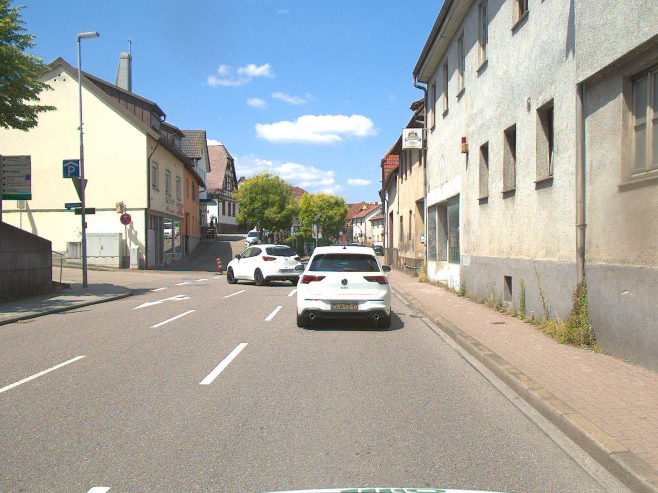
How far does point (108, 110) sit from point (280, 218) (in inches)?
837

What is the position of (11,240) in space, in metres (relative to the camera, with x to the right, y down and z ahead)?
(-8.47, -0.17, 18.14)

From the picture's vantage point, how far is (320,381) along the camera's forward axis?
7382 millimetres

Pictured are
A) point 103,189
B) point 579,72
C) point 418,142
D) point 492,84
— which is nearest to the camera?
point 579,72

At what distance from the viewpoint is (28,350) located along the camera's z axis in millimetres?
9769

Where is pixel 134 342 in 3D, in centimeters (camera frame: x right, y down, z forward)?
(-293, 138, 1017)

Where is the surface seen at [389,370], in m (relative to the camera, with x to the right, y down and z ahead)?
(0.72, 1.40, 7.87)

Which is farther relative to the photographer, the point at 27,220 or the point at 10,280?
the point at 27,220

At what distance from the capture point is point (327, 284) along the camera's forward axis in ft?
37.5

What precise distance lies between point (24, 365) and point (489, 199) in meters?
9.82

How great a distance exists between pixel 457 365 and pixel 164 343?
14.4ft

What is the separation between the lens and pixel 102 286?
78.1ft

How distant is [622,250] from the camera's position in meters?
7.60

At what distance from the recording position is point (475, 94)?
16.0 meters

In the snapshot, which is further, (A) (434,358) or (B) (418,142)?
(B) (418,142)

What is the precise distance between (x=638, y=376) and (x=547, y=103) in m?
5.51

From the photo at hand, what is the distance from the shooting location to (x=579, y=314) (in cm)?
877

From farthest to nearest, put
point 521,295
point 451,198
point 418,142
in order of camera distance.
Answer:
point 418,142 → point 451,198 → point 521,295

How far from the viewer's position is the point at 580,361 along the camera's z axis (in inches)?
294

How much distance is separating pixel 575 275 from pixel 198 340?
5.69 m

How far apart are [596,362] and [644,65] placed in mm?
3206

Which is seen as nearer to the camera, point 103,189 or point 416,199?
point 416,199

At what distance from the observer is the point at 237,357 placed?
8748 millimetres
